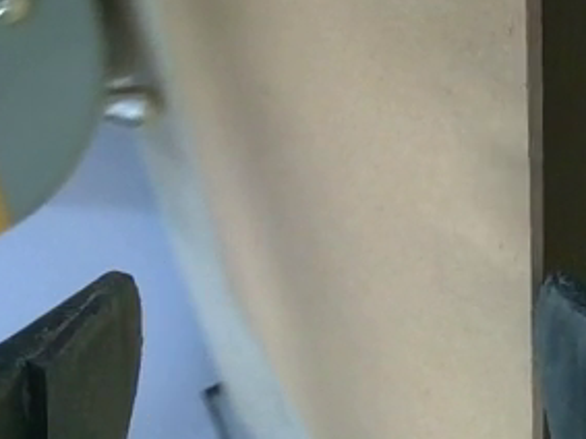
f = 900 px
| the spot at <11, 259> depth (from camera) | 64.6cm |
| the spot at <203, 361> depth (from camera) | 73.3cm |
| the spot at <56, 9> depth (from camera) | 45.4cm |
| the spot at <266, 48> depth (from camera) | 28.0cm |
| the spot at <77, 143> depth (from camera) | 47.8cm |
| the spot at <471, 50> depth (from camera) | 16.6cm |
